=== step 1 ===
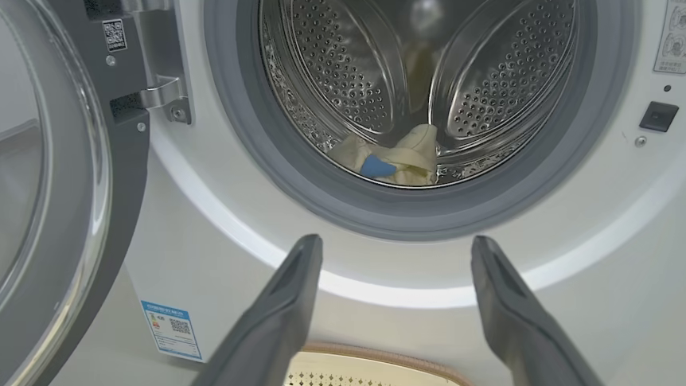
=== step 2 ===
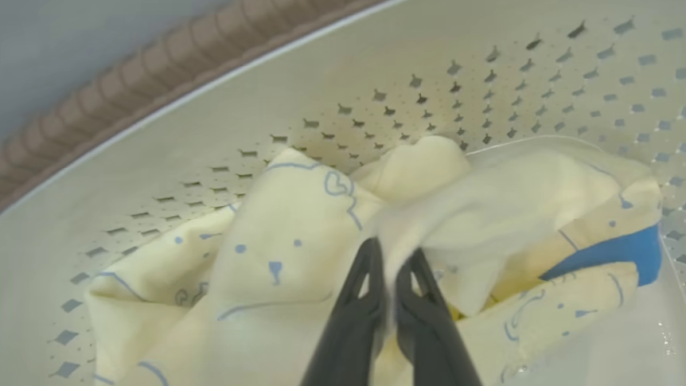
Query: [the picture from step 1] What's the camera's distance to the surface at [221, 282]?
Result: 45.2 cm
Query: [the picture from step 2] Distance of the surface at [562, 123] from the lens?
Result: 15.2 cm
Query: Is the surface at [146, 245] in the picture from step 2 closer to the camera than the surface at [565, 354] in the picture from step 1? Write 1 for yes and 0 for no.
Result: 0
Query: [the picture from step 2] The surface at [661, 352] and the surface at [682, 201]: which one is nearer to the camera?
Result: The surface at [682, 201]
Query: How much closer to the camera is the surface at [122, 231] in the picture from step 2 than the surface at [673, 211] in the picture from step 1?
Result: 13.6 cm
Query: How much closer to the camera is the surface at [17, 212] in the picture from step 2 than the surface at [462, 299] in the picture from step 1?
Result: 28.2 cm
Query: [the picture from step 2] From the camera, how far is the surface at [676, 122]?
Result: 12.4 cm
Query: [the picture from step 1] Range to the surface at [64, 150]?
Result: 23.3 cm
